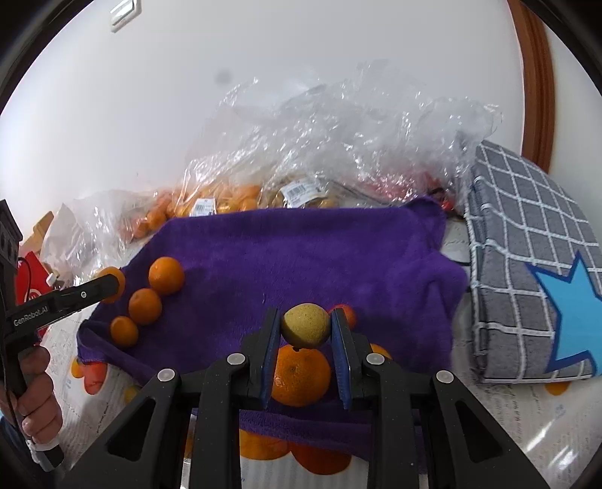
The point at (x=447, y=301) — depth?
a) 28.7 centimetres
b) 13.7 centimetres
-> b
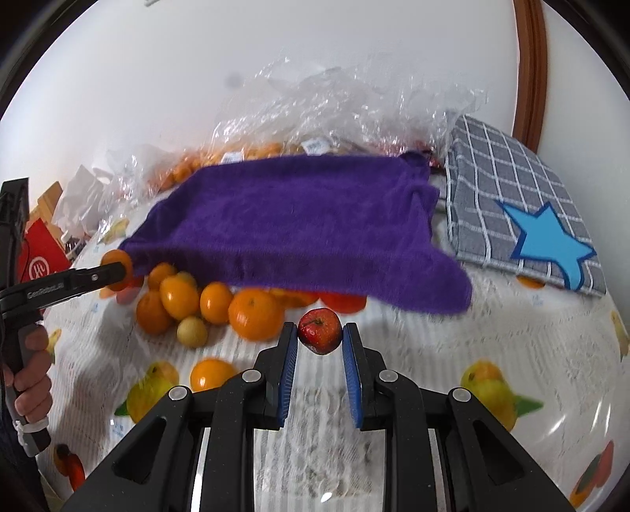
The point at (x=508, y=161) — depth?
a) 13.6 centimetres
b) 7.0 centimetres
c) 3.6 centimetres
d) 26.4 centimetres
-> d
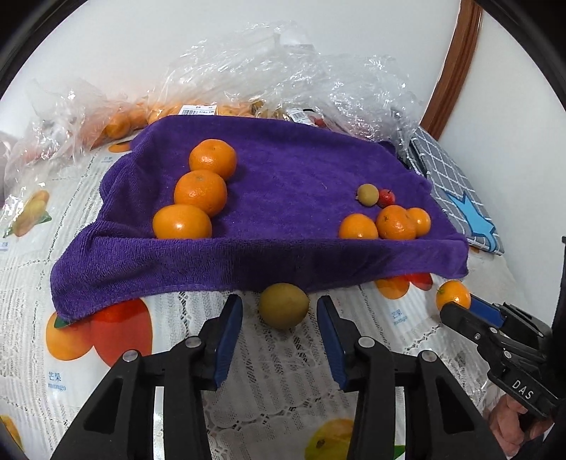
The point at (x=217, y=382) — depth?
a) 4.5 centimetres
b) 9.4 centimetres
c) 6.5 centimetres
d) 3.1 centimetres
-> c
